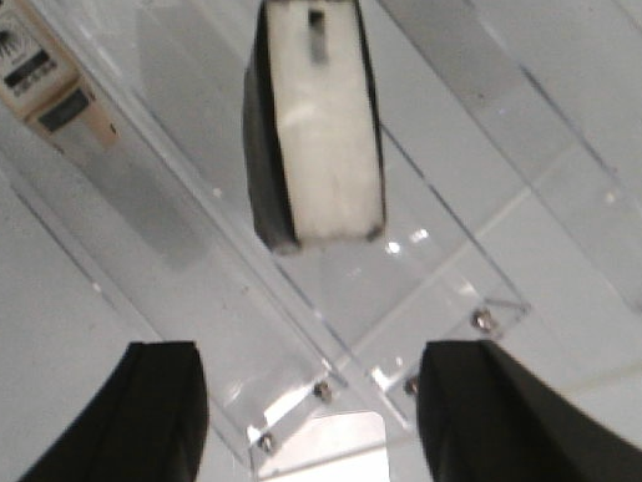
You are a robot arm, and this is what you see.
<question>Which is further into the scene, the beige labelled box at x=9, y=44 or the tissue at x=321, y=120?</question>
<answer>The beige labelled box.</answer>
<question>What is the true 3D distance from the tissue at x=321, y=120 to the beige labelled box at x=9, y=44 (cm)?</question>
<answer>About 11.3 centimeters.</answer>
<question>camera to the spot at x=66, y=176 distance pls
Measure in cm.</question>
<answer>About 27.1 centimeters.</answer>
